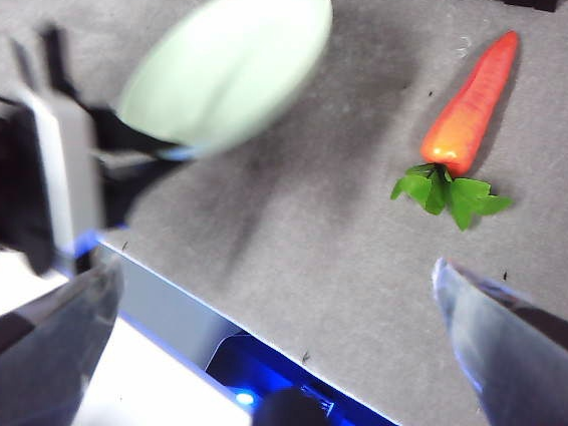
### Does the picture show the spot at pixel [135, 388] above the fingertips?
no

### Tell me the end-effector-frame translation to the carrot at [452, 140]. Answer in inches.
right by 5.0in, down by 0.8in, forward by 8.5in

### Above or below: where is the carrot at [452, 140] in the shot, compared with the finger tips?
above

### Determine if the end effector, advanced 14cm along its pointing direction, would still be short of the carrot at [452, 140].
yes

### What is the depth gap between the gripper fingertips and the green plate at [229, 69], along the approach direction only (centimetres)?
29.3cm

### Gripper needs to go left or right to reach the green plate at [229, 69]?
left

